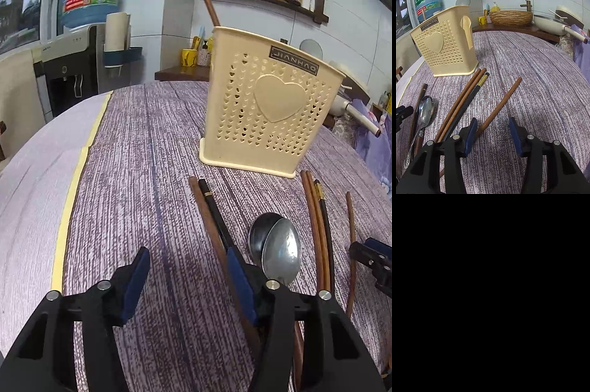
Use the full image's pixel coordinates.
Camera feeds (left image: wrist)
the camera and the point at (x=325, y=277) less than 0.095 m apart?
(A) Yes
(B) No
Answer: B
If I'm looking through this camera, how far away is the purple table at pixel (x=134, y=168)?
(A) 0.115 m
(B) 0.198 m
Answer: B
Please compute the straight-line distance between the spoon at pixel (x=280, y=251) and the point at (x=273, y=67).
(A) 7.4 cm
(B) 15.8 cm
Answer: B
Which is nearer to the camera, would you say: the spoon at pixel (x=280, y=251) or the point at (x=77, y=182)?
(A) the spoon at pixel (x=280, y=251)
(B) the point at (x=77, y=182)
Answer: A
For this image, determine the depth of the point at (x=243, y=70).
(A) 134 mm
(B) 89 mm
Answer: A
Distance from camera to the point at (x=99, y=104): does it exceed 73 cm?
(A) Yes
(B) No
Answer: B
